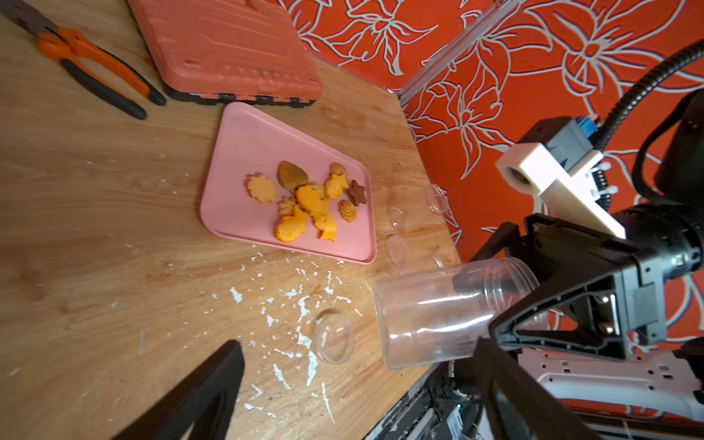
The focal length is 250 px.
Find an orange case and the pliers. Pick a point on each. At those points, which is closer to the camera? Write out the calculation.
Orange case: pixel (226, 48), depth: about 36.4 cm
Pliers: pixel (77, 46), depth: about 27.8 cm
Depths: 27.8 < 36.4
Closer: pliers
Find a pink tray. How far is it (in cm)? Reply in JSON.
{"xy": [257, 141], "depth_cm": 41.2}
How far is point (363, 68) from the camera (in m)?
0.738
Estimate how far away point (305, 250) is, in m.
0.397
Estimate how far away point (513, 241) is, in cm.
25.4
